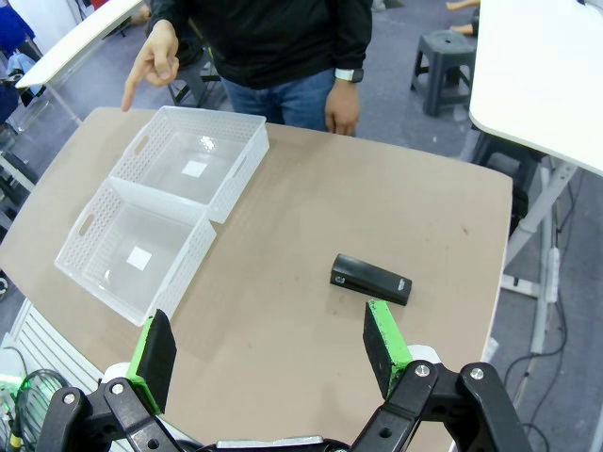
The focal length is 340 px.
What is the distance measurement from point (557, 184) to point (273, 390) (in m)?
0.82

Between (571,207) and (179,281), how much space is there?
1809 millimetres

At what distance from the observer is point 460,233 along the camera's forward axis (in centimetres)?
50.6

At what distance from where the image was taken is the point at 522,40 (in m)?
0.73

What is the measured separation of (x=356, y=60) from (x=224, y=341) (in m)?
0.60

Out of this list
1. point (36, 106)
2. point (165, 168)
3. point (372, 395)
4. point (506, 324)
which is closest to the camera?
point (372, 395)

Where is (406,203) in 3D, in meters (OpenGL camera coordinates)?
(0.173, 0.048, -0.550)

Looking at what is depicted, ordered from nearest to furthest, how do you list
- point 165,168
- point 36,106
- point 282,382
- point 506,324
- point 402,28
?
point 282,382, point 165,168, point 506,324, point 402,28, point 36,106

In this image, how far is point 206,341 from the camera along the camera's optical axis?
0.50 m

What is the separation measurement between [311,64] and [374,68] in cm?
164.2

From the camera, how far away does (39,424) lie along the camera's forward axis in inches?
23.67

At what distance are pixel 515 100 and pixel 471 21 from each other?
2332 millimetres

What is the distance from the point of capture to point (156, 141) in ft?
2.34

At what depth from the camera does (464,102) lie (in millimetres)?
1742

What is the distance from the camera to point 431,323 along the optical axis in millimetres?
449

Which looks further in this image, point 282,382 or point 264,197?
point 264,197

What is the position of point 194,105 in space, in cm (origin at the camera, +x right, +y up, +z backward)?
(-70.4, 83.1, -207.0)

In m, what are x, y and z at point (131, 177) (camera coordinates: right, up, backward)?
(-0.371, 0.120, -0.676)

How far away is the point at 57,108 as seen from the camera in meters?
2.92

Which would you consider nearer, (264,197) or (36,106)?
(264,197)

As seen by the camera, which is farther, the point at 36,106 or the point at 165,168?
the point at 36,106

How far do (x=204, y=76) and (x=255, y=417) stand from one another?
6.962 feet

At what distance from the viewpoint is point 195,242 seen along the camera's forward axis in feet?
1.73
